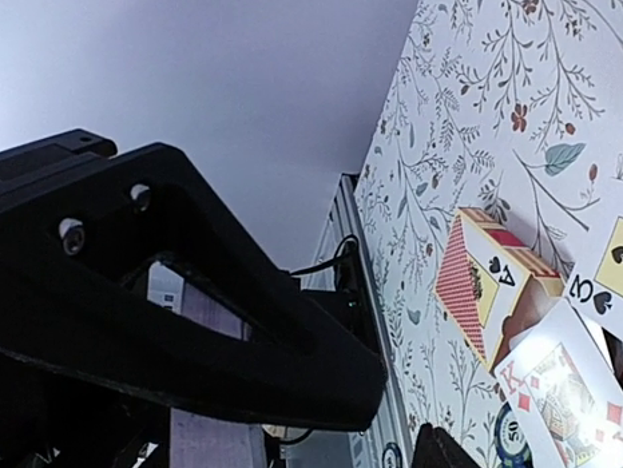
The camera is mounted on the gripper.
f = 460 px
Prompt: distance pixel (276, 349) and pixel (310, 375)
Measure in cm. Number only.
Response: 0.7

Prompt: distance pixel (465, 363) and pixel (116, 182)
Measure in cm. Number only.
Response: 26.8

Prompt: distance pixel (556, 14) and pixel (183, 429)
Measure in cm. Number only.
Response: 27.4

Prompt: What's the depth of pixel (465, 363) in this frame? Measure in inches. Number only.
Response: 11.5

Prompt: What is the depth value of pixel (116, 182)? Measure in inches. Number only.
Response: 3.5

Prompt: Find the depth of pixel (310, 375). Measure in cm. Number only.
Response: 7.6

